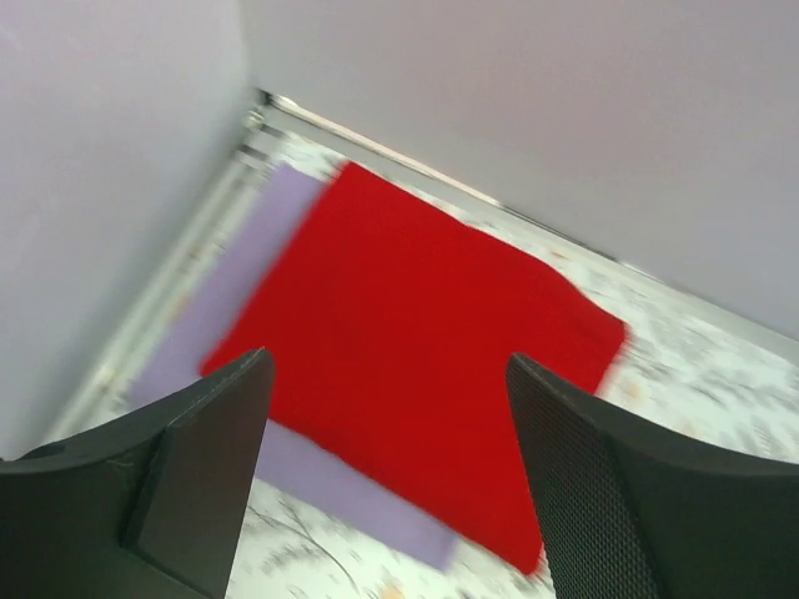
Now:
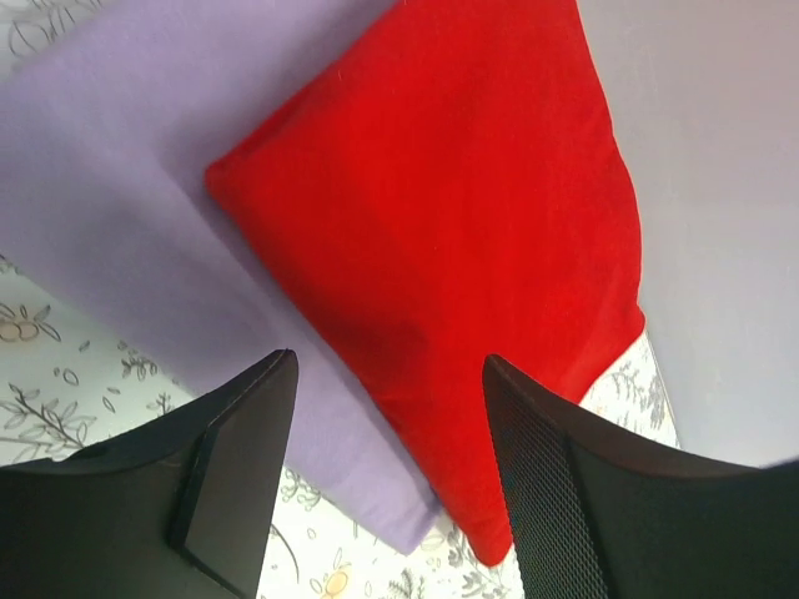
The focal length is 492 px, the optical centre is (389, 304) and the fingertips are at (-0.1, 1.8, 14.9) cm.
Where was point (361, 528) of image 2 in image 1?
[398, 552]
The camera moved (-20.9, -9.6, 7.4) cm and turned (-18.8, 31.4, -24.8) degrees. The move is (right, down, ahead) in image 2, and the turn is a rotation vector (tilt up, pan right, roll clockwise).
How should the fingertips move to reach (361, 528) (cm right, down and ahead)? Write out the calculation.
Same point in image 1: (398, 552)
Lens distortion: small
With the camera's turn undone = (398, 552) rotated by (18.8, -31.4, 24.8) degrees = (35, 320)
Parallax in x = 35 - 361 = -326 px
Pixels from centre = 35 - 389 = -354 px
Depth = (focal length * move right - pixels from centre * move ahead) / parallax = (492 * (-20.9) - (-354) * 7.4) / (-326) = (-10282.8 - (-2619.6)) / (-326) = -7663.2 / (-326) = 23.5 cm
Right of the camera ≈ -1.4 cm
Down from the camera ≈ 10.9 cm
From the fingertips = (right, down, depth) - fingertips = (-1.4, 10.9, 23.5) - (-0.1, 1.8, 14.9) = (-1.3, 9.1, 8.6) cm
Between the fingers? no
